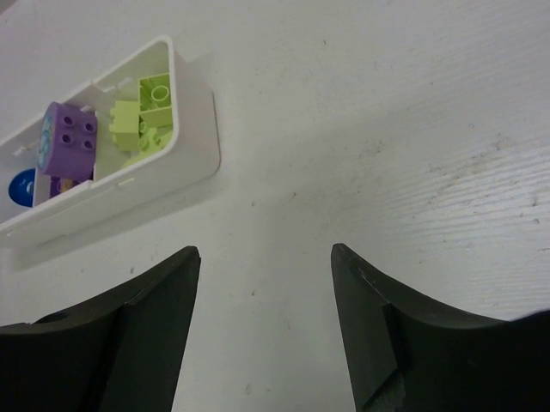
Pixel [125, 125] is 3.6 cm above the table.
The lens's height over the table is 20.5 cm.
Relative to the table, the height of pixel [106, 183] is 5.8 cm.
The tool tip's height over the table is 7.5 cm.
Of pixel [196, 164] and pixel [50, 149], pixel [50, 149] is higher.
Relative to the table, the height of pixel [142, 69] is 4.8 cm.
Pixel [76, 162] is 5.6 cm above the table.
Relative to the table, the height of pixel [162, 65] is 4.2 cm.
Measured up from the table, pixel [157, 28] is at 0.0 cm.
